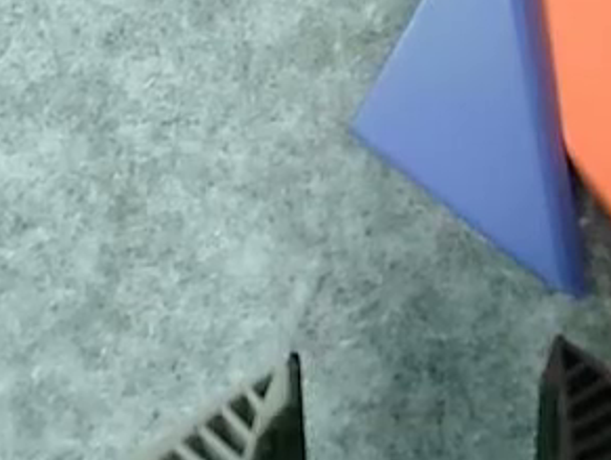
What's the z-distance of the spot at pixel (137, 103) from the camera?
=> 6.6 inches.
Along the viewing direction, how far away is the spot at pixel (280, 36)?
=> 6.5 inches.
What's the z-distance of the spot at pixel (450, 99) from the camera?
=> 5.9 inches.
